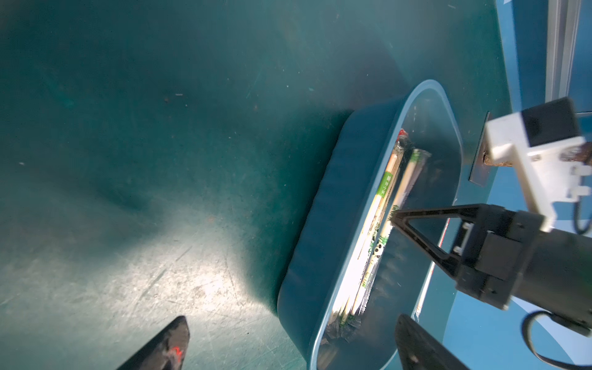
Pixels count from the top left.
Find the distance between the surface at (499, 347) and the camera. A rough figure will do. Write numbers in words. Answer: fifty-three centimetres
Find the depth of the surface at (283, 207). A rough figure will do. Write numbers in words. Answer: eighteen centimetres
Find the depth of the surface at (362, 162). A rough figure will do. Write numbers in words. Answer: fifteen centimetres
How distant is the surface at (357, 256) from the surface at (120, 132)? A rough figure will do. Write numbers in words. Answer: twenty-two centimetres
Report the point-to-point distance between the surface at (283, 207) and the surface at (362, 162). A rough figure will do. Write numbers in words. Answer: seven centimetres
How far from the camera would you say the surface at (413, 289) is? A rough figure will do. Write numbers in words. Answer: twenty-five centimetres
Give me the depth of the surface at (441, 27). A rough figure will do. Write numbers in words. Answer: twenty-six centimetres
